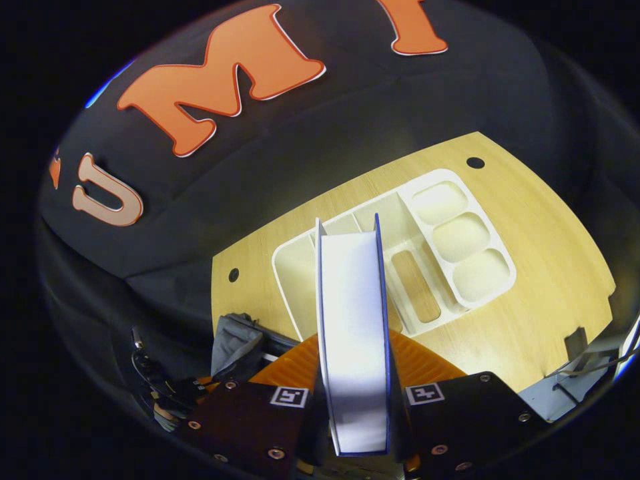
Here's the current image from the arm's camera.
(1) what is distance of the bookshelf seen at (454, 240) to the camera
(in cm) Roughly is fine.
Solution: 24 cm from the camera.
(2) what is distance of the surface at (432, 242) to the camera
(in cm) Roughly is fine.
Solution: 25 cm from the camera.
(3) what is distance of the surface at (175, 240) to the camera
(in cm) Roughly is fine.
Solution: 60 cm from the camera.
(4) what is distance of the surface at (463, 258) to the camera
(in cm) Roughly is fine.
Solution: 23 cm from the camera.
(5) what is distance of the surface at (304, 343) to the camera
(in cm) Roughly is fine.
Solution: 12 cm from the camera.
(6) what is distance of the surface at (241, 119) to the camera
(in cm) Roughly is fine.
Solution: 34 cm from the camera.
